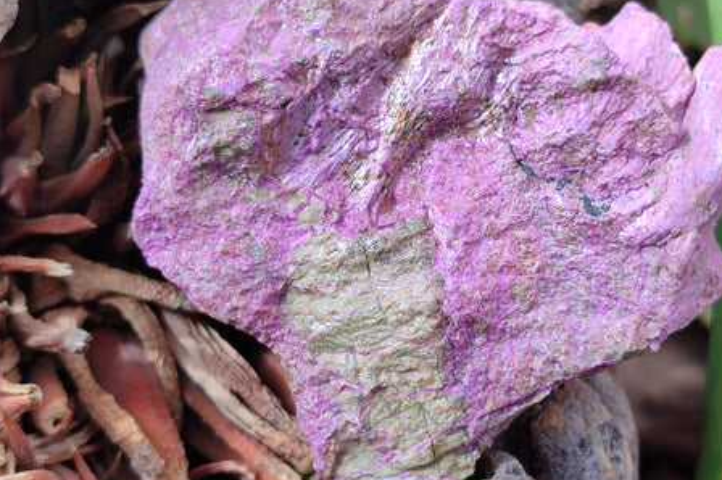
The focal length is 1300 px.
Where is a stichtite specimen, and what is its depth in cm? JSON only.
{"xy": [434, 198], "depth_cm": 22.7}
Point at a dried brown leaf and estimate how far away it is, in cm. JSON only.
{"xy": [261, 463], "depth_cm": 24.0}
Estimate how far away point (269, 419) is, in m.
0.242
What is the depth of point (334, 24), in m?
0.221
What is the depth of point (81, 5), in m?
0.266
